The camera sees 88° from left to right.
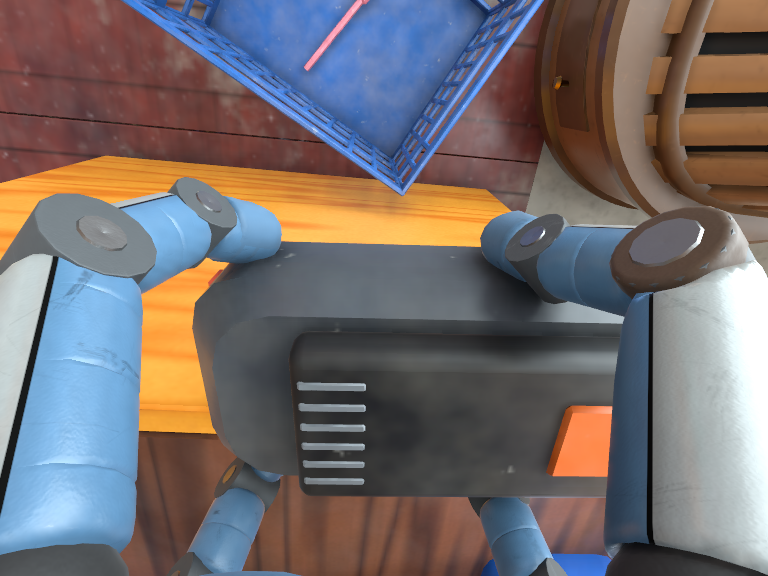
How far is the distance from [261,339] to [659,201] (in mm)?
694

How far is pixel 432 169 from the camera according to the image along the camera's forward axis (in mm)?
853

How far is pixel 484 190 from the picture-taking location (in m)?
0.83

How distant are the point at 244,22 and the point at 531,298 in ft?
2.69

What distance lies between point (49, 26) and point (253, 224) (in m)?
0.93

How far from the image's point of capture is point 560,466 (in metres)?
0.13

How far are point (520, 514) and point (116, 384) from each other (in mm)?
154

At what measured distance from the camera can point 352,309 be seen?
0.12 meters

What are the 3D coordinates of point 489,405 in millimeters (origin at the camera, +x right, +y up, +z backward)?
(32, -35, -119)

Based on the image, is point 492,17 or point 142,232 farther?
point 492,17

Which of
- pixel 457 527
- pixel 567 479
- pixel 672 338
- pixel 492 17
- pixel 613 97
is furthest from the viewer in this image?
pixel 492 17

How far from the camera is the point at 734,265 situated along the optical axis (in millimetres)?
68

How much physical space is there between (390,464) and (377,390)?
31 millimetres

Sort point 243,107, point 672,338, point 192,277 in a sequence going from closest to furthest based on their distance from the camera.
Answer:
point 672,338 → point 192,277 → point 243,107

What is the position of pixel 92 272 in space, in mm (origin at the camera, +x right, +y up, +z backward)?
(-52, 3, -71)

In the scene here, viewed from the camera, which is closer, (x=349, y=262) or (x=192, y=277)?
(x=349, y=262)

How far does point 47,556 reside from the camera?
1.71 inches

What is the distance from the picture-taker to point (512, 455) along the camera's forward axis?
0.13m

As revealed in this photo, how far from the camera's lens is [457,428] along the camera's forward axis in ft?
0.40

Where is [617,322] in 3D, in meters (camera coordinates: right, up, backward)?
(0.073, -0.011, -0.124)

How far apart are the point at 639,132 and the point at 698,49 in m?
0.11

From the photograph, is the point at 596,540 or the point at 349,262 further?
the point at 596,540

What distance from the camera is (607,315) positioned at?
12.5 cm
